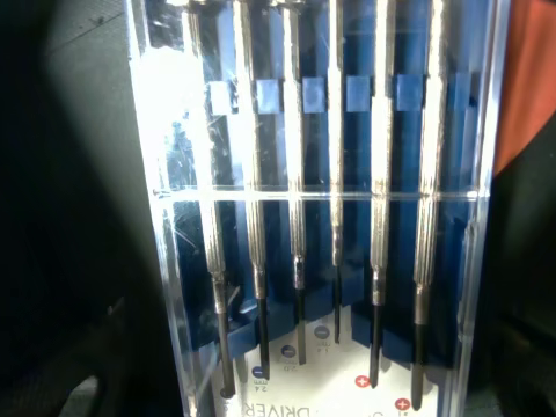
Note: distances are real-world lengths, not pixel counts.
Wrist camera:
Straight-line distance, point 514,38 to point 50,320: 17.0 cm.
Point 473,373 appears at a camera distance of 11.6 cm.
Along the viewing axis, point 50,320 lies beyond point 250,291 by 3.3 cm.
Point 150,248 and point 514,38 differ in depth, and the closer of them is point 514,38.
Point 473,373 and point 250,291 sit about 7.6 cm from each other.
